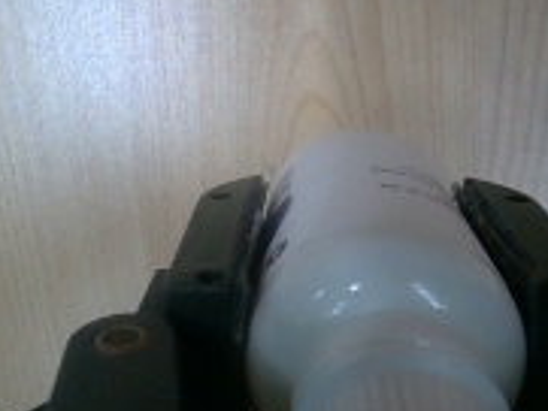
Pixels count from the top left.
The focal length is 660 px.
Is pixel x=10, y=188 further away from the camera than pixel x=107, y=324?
Yep

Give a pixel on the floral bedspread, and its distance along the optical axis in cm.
Not in view

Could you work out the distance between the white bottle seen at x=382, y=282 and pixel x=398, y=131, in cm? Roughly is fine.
10

